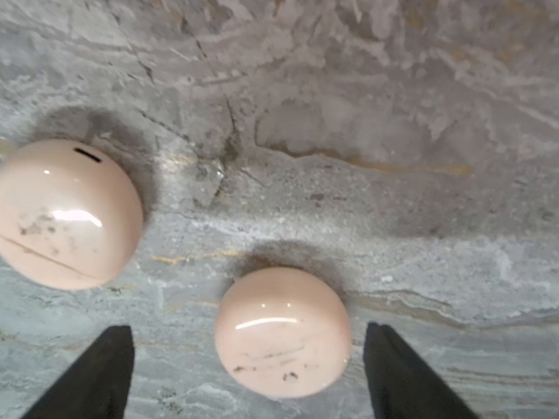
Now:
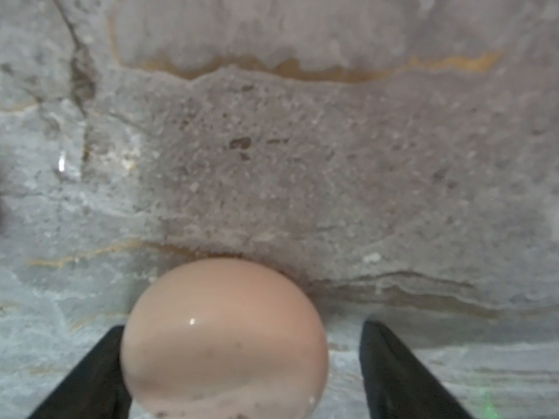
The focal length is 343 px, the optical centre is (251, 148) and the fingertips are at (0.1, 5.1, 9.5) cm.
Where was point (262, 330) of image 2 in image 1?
[314, 317]
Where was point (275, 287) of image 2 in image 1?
[322, 291]
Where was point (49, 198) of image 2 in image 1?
[184, 216]
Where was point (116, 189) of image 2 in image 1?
[230, 215]
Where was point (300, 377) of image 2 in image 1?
[335, 351]
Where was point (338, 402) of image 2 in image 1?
[348, 387]
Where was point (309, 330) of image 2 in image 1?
[342, 323]
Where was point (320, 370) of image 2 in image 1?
[346, 352]
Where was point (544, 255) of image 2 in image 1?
[495, 288]
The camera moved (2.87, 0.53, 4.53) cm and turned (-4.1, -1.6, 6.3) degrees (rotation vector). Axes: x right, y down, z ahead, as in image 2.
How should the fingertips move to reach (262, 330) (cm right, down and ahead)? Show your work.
Same point in image 1: (314, 317)
Lens distortion: small
Corrected for the turn = (314, 317) rotated by (4.1, 1.6, -6.3) degrees = (338, 280)
Shift in x = 338 − 262 = 76 px
Pixels from centre = 338 − 251 = 87 px
Depth = (focal length × move right − pixels from centre × move ahead) ÷ shift = (343 × 2.87 − 87 × 4.53) ÷ 76 = (984.41 − 394.11) ÷ 76 = 590.3 ÷ 76 = 7.8 cm
Right of the camera ≈ 0.3 cm
Down from the camera ≈ 3.9 cm
From the fingertips = (right, down, depth) − fingertips = (0.3, 3.9, 7.8) − (0.1, 5.1, 9.5) = (0.2, -1.2, -1.7) cm
Would closing now pinch that exact spot? no
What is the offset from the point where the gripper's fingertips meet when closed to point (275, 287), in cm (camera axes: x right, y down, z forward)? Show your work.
Same point in image 1: (322, 291)
Lens distortion: small
Corrected for the turn = (322, 291) rotated by (4.1, 1.6, -6.3) degrees = (344, 255)
Shift in x = 344 − 275 = 69 px
Pixels from centre = 344 − 251 = 93 px
Depth = (focal length × move right − pixels from centre × move ahead) ÷ shift = (343 × 2.87 − 93 × 4.53) ÷ 69 = (984.41 − 421.29) ÷ 69 = 563.12 ÷ 69 = 8.2 cm
Right of the camera ≈ 0.6 cm
Down from the camera ≈ 3.1 cm
From the fingertips = (right, down, depth) − fingertips = (0.6, 3.1, 8.2) − (0.1, 5.1, 9.5) = (0.5, -2.0, -1.3) cm
Would closing now pinch that exact spot? no
